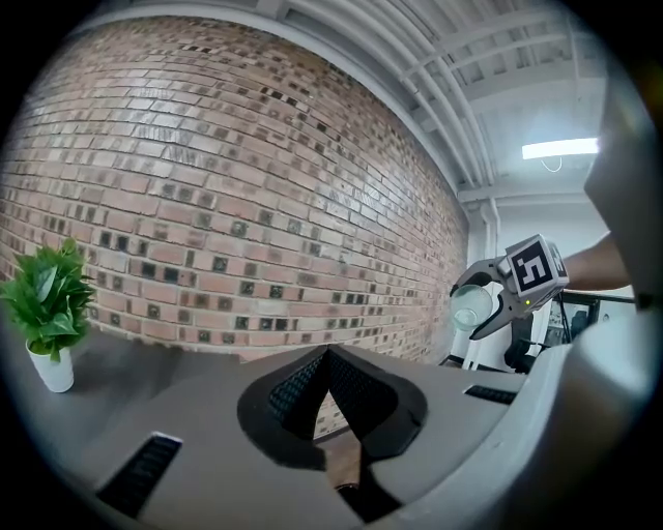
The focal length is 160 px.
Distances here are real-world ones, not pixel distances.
the spot at <270, 169> to the spot at <288, 216> straight line ... 18.2 centimeters.
further back: the spot at <308, 193> or the spot at <385, 171> ... The spot at <385, 171>.
distance from camera to the spot at <471, 219> ... 213.0 centimeters.
range to the spot at <288, 216> ... 52.6 centimeters.
the spot at <456, 218> distance from viewpoint ... 163.6 centimeters.
distance from the spot at <385, 171> to the spot at <456, 218> ... 151.9 centimeters.
true distance the spot at <471, 219> to the spot at <295, 345> ... 321.9 centimeters.
